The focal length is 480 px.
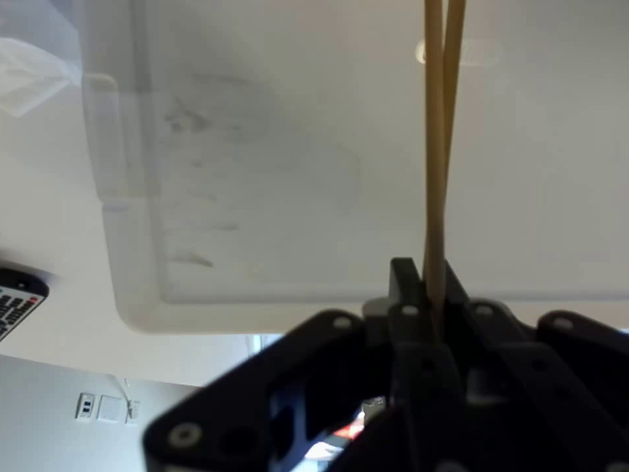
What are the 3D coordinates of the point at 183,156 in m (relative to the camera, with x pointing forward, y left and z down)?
(0.223, 0.060, -0.037)

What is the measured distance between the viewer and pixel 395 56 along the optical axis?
0.215 meters

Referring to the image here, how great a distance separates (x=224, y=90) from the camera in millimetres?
213

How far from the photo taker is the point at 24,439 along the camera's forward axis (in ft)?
6.739

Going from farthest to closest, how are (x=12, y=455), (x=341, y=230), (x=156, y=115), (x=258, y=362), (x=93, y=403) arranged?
(x=93, y=403), (x=12, y=455), (x=341, y=230), (x=156, y=115), (x=258, y=362)

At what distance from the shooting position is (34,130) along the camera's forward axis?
314 mm

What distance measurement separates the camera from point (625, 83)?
0.735 ft

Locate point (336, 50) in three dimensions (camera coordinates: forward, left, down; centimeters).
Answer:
(21.2, -1.0, -8.2)

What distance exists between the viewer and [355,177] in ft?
0.775

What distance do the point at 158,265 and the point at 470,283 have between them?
167 mm

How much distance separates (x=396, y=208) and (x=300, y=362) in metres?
0.152

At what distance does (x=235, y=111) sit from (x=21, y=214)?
0.266m

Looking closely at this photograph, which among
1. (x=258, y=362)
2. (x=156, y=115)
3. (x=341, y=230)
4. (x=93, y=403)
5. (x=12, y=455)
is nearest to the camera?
(x=258, y=362)

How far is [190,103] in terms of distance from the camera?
0.701 ft

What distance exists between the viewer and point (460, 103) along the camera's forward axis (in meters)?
0.226

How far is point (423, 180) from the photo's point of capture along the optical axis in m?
0.239

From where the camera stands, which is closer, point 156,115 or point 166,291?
point 156,115

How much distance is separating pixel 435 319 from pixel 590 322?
38 mm

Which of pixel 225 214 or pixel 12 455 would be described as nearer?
pixel 225 214

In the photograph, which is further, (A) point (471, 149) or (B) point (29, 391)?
(B) point (29, 391)

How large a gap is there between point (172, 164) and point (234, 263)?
57mm

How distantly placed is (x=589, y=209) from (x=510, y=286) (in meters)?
0.058

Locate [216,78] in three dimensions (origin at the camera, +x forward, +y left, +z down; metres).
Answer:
(0.210, 0.042, -0.068)
